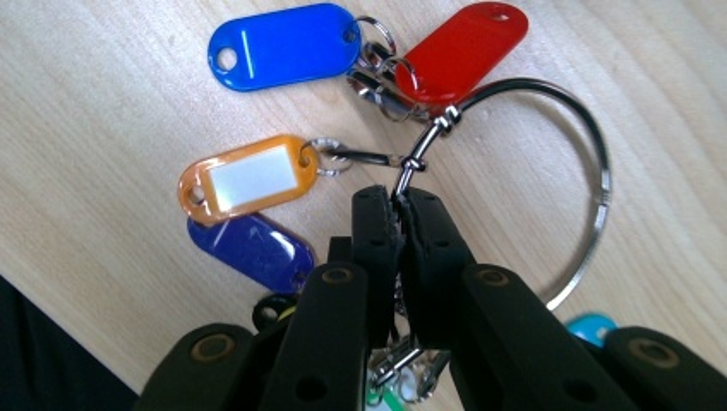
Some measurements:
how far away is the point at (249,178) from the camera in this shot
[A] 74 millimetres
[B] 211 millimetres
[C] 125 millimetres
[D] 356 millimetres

C

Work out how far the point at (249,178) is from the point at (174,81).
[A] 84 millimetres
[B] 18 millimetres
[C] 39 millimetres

C

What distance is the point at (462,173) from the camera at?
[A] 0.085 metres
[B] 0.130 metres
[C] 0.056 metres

B

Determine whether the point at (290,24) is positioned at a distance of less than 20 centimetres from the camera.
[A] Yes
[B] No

A

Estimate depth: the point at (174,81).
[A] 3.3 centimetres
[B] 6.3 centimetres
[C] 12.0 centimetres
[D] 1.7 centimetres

C

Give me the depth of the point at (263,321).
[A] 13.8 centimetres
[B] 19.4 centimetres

A

